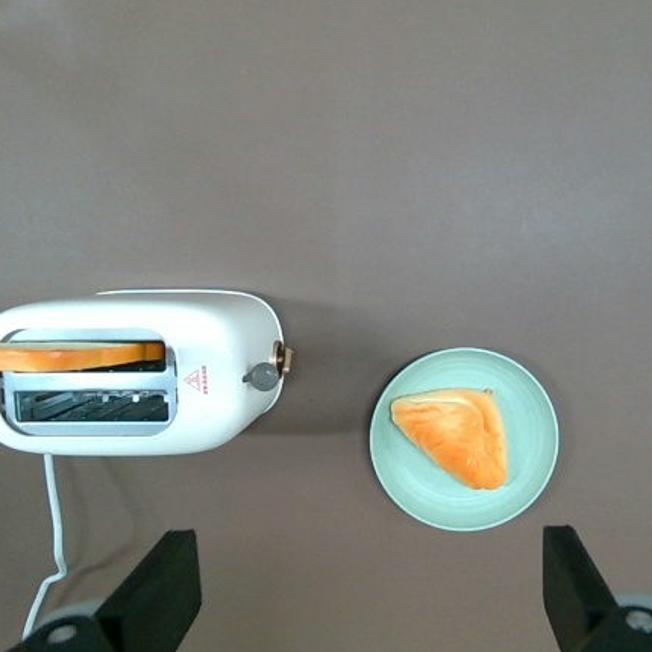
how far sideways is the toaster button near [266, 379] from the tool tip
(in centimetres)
left 11.6
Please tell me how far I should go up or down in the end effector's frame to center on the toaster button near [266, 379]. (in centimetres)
down 3.9
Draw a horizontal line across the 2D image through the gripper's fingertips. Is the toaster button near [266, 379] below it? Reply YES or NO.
NO
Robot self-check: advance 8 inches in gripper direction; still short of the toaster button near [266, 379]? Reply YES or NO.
YES
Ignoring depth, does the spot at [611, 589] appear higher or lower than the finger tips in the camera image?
lower
